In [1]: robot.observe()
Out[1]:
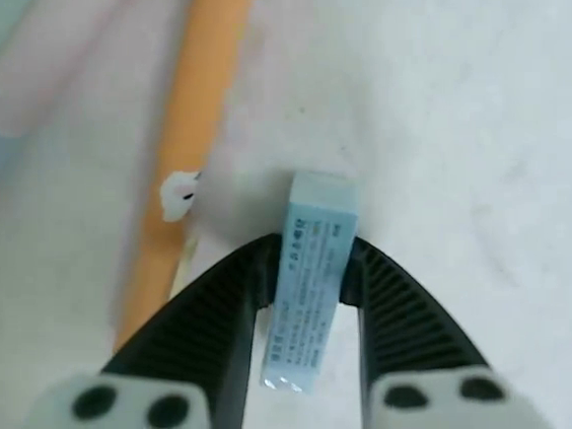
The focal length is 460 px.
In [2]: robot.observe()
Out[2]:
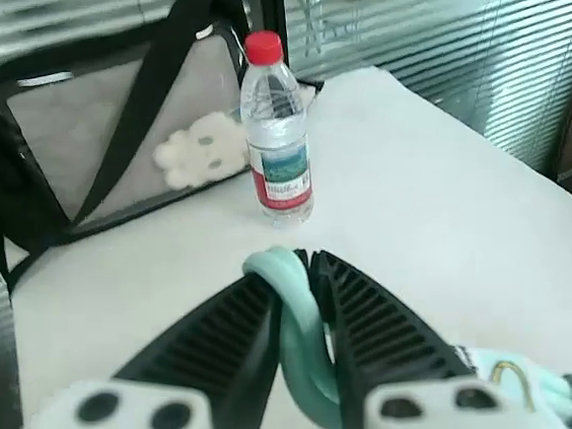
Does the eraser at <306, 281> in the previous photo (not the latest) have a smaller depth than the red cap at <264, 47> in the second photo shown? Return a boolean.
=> True
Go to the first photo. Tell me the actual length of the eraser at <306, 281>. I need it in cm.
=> 6.9 centimeters.
